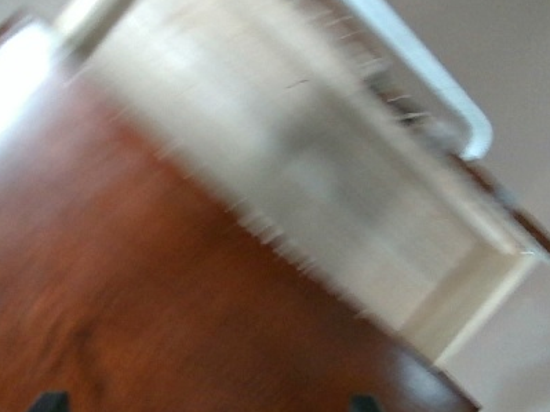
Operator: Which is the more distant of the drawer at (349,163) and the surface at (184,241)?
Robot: The drawer at (349,163) is further.
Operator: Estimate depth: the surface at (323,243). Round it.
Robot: It's about 41 cm away.
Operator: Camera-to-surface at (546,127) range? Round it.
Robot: About 55 cm.
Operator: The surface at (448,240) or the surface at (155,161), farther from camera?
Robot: Probably the surface at (448,240).
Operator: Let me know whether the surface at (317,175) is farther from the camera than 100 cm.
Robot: No.
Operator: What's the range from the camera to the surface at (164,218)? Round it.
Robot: Approximately 26 cm.
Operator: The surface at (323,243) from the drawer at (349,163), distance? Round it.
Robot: 6 cm or so.
